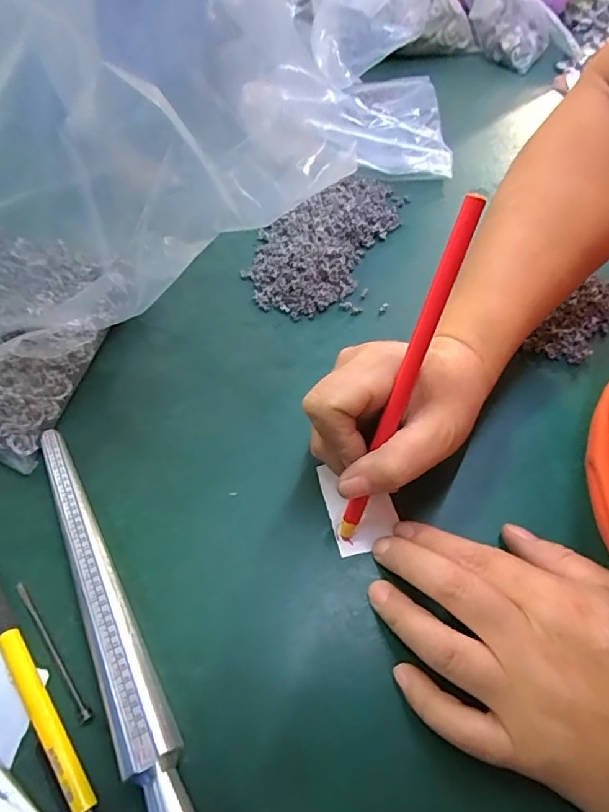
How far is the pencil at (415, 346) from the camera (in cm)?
22.6
